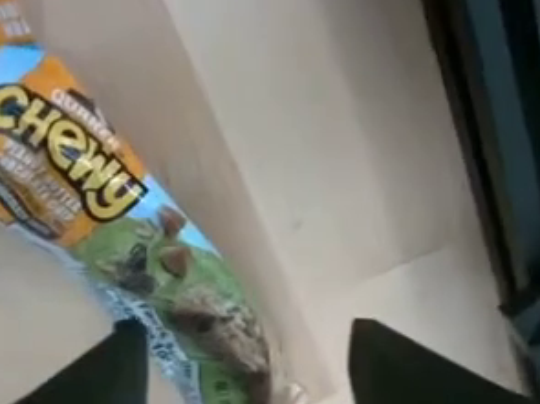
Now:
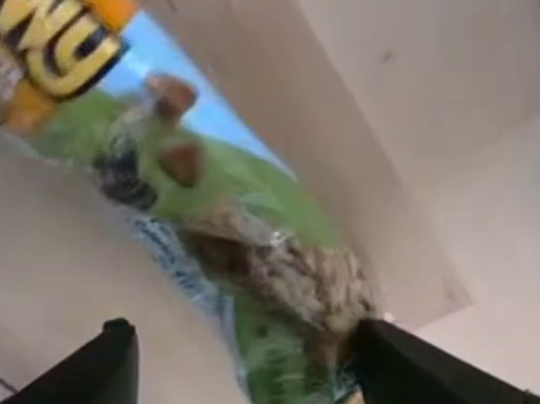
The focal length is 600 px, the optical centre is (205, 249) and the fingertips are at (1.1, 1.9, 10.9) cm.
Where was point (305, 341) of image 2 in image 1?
[248, 393]
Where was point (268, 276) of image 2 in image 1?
[228, 339]
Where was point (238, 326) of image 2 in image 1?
[201, 383]
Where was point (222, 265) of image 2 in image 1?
[193, 334]
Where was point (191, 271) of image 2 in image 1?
[168, 342]
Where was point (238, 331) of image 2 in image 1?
[201, 387]
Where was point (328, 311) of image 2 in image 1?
[268, 367]
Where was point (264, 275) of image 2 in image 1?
[225, 338]
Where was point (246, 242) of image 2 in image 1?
[215, 314]
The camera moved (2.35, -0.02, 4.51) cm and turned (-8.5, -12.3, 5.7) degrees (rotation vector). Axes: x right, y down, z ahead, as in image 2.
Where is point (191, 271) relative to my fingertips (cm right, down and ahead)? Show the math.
Same point in image 1: (168, 342)
Lens distortion: small
With the camera's turn undone = (168, 342) rotated by (8.5, 12.3, -5.7) degrees = (302, 249)
Disparity in x = 302 - 191 = 111 px
Pixels from centre = 302 - 205 = 97 px
Depth = (focal length × move right - pixels from centre × move ahead) / disparity = (600 × 2.35 - 97 × 4.51) / 111 = (1410 - 437.47) / 111 = 972.53 / 111 = 8.8 cm
Right of the camera = (x - centre x) × depth / focal length = (191 - 205) × 8.8 / 600 = -0.2 cm
Down from the camera = (y - centre y) × depth / focal length = (271 - 249) × 8.8 / 600 = 0.3 cm
From the fingertips = (right, down, depth) - fingertips = (-0.2, 0.3, 8.8) - (1.1, 1.9, 10.9) = (-1.3, -1.6, -2.1) cm
Is that point where the fingertips would close? no
